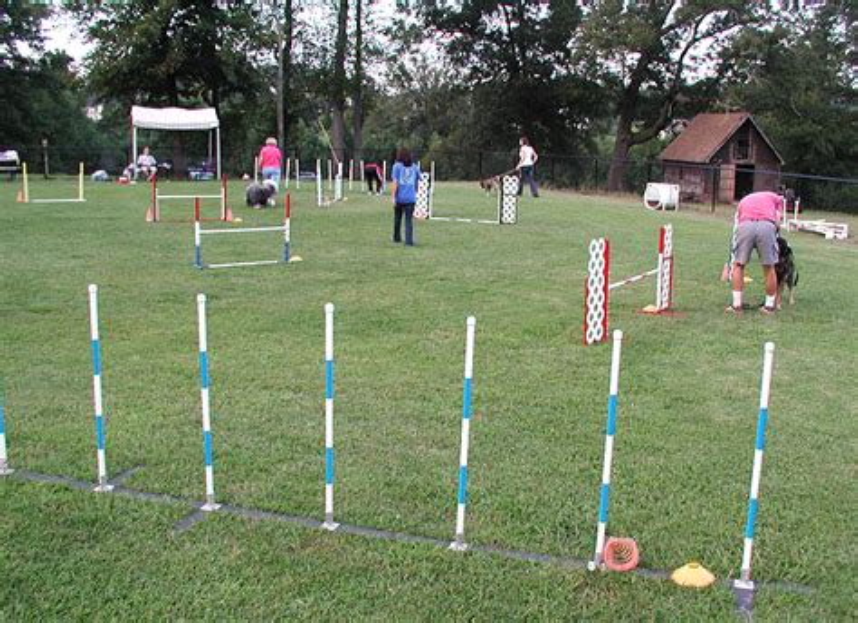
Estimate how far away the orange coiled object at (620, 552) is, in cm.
382.0
